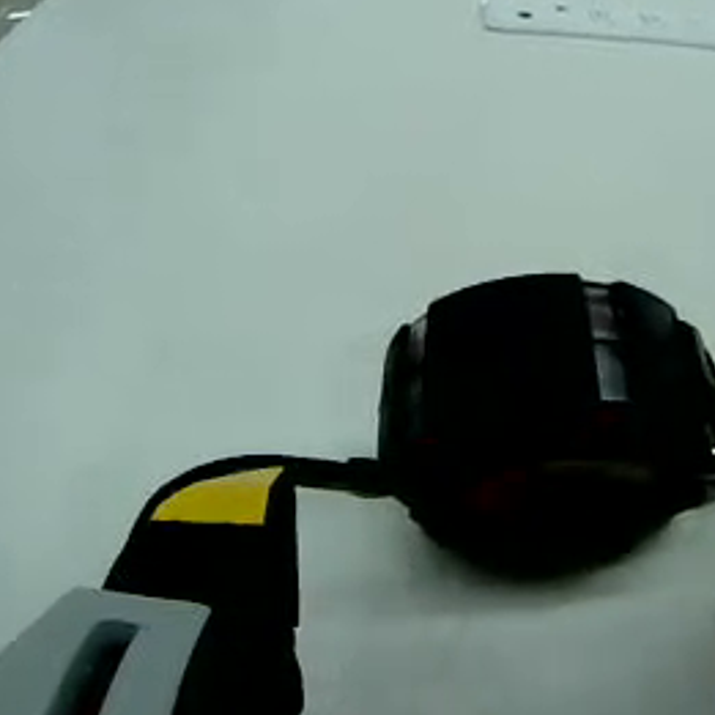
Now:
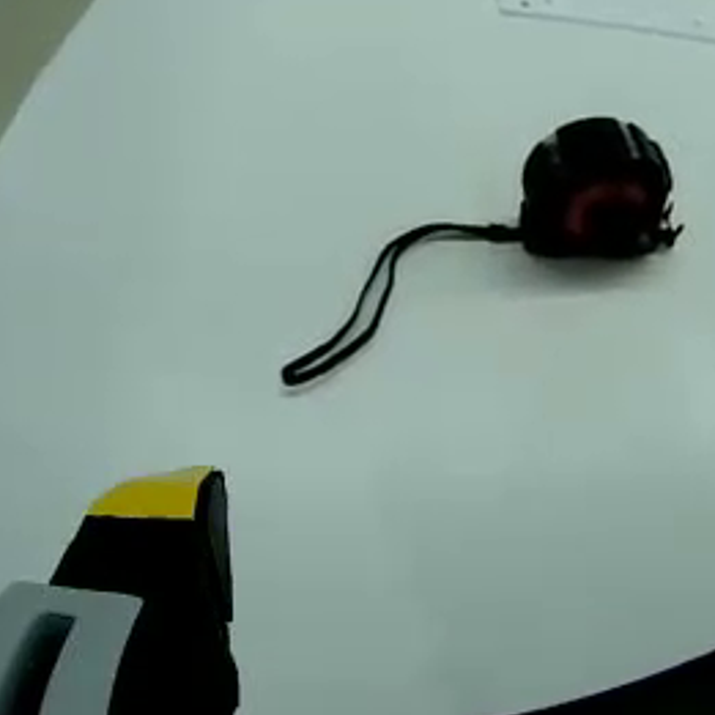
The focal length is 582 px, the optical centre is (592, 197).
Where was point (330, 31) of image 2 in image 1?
[223, 73]
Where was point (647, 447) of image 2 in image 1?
out of view
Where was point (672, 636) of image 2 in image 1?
out of view
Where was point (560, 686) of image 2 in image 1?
out of view
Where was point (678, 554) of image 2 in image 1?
out of view
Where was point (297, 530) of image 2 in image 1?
out of view
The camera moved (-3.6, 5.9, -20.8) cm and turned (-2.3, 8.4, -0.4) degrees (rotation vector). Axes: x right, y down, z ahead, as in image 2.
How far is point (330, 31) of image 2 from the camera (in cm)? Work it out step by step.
Same point in image 1: (223, 73)
Lens distortion: too large to triangulate
Depth ≈ 47.5 cm
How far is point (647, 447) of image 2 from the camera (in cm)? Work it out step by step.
Same point in image 1: out of view, so can't triangulate
Depth ≈ 28.5 cm
